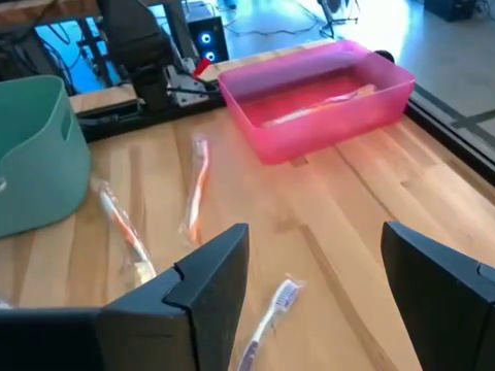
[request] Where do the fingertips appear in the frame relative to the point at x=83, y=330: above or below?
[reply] above
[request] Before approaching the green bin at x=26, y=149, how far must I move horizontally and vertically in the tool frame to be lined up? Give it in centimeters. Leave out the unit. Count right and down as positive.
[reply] (-28.0, 3.1)
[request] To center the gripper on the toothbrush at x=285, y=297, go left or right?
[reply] left
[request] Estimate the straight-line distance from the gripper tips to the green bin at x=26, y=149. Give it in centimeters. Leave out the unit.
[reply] 36.4
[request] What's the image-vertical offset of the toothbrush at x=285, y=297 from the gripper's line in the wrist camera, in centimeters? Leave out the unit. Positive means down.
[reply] 15.5
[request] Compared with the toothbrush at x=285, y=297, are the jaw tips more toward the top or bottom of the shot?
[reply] top
